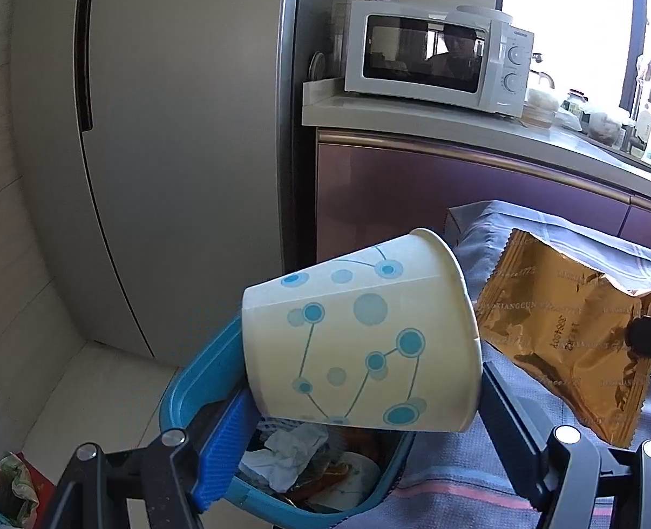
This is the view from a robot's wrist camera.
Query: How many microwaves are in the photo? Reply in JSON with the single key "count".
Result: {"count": 1}
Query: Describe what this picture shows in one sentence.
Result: A gripper holds a white paper cup with blue dots over a blue bin of trash in a kitchen, with a gold wrapper on a bluish cloth to the right and a white microwave on the counter behind.
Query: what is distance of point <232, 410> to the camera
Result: The camera is 9.3 cm from point <232, 410>.
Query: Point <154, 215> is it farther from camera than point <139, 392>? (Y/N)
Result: N.
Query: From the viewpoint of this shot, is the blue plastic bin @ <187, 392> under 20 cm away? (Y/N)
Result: N.
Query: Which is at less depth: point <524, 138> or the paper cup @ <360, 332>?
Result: Closer: the paper cup @ <360, 332>
